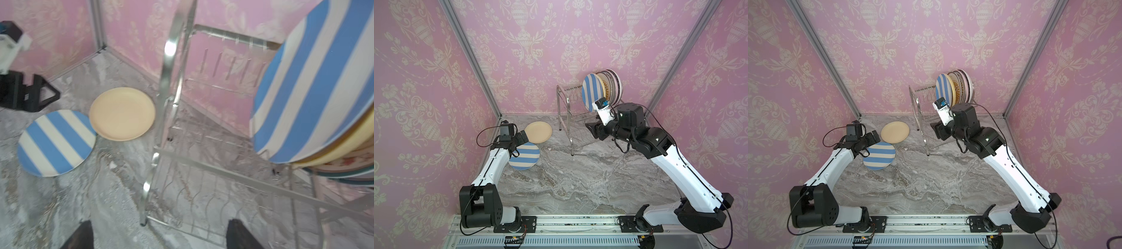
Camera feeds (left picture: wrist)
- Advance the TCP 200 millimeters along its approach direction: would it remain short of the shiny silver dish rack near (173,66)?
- No.
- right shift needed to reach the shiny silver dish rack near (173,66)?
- Yes.
